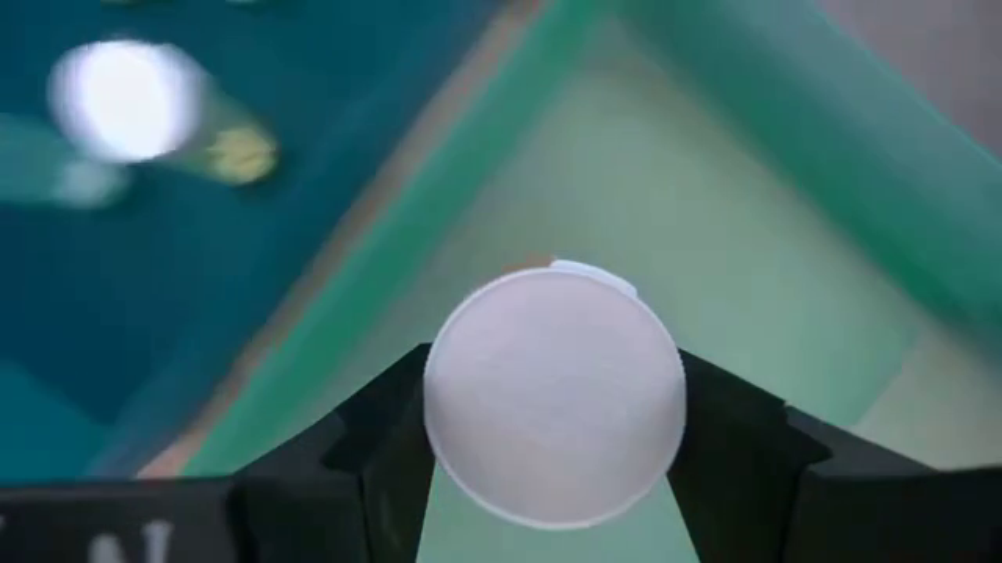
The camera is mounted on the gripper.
<question>teleop here, will the white cap @ (x=555, y=377) fit between the pads at 0.9 in open? Reply YES or NO.</question>
<answer>NO</answer>
<question>How far back from the lens is the white cap @ (x=555, y=377)? No need to be exact. Tell me briefly.</question>
<answer>The camera is 3 in from the white cap @ (x=555, y=377).</answer>
